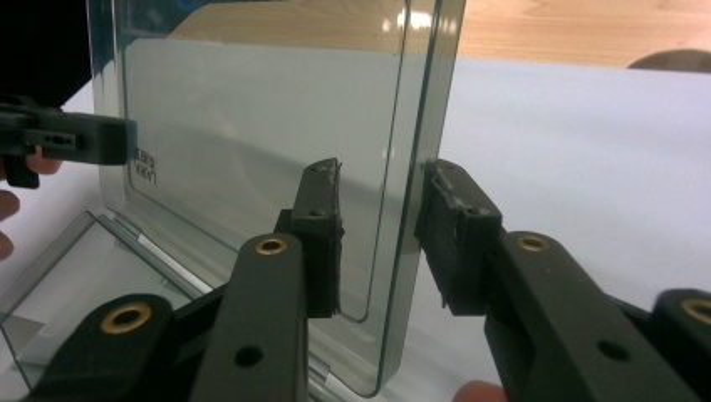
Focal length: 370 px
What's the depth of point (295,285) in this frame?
about 6.3 cm

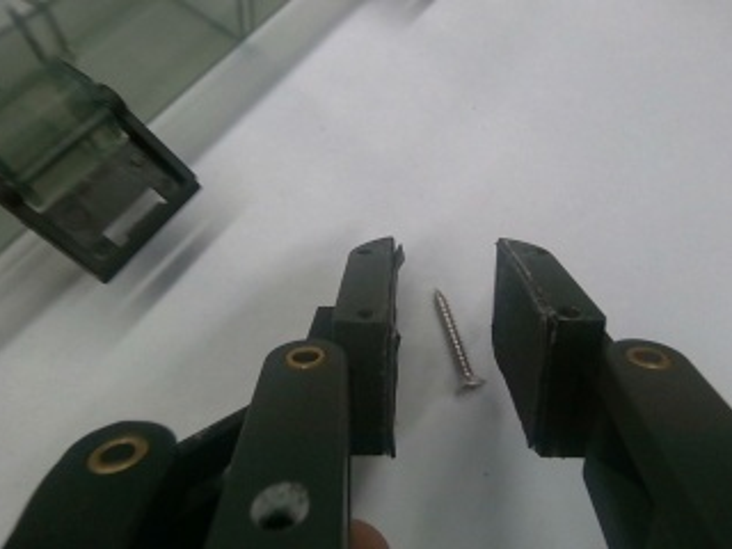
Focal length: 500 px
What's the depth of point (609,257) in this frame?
about 13.3 cm

